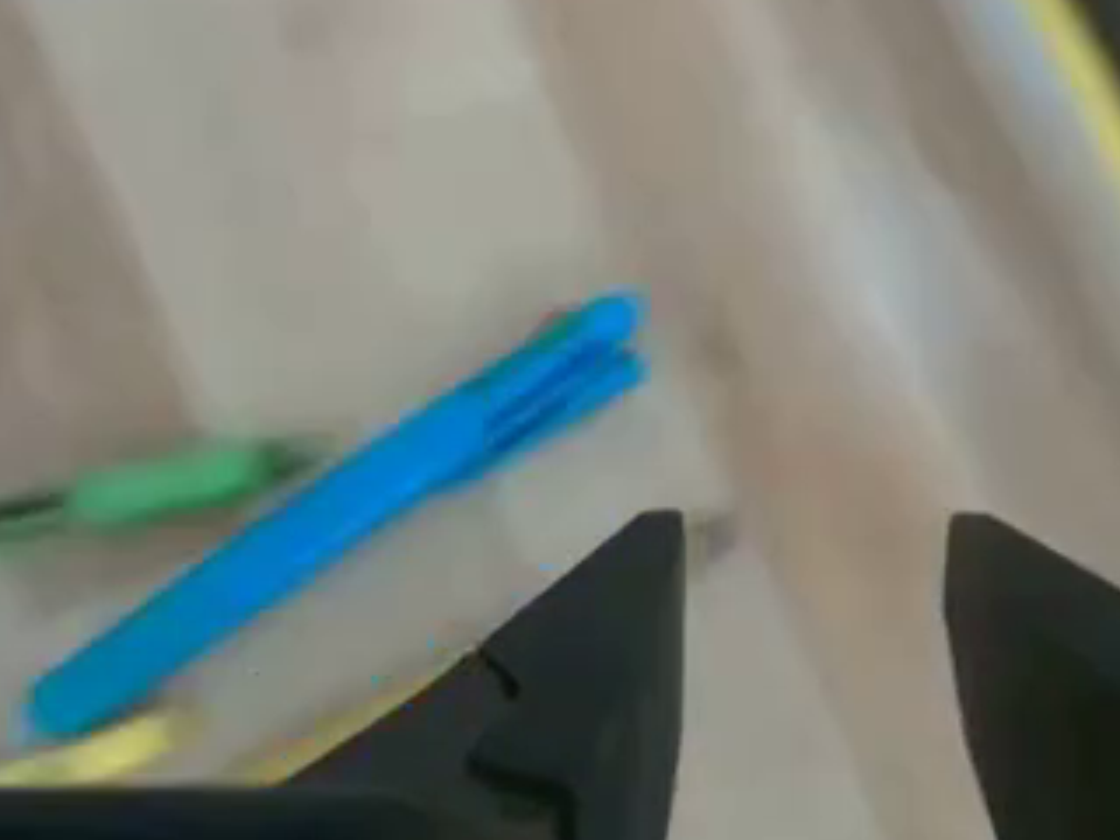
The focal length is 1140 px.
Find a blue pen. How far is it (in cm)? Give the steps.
Pixel: (344, 512)
Opposite edges: (27, 717), (638, 327)
Apparent size = √((638 − 27)² + (717 − 327)²) = 725 px
Real size ≈ 13.3 cm
Depth = focal length × real size ÷ apparent size = 1140 × 13.3 ÷ 725 = 20.9 cm
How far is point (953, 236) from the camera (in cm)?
22.6
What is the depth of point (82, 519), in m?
0.214
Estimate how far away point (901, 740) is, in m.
0.221
